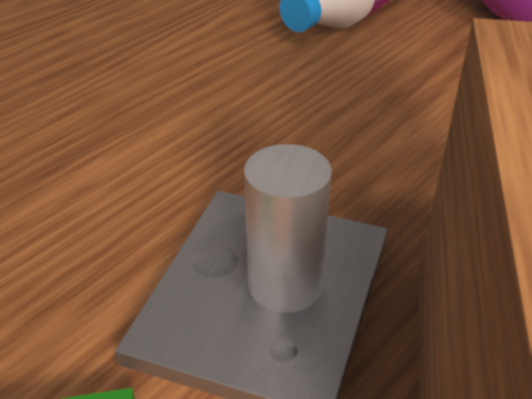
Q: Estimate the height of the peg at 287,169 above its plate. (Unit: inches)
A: Around 2.6 inches
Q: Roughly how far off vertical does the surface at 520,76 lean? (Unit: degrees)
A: Around 90 deg
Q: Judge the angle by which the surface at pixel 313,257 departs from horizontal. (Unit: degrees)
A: Around 90 deg
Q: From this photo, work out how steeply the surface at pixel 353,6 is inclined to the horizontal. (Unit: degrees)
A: Around 85 deg
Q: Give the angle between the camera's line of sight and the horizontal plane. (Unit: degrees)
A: Around 40 deg
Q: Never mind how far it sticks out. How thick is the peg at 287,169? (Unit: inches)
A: Around 1.4 inches
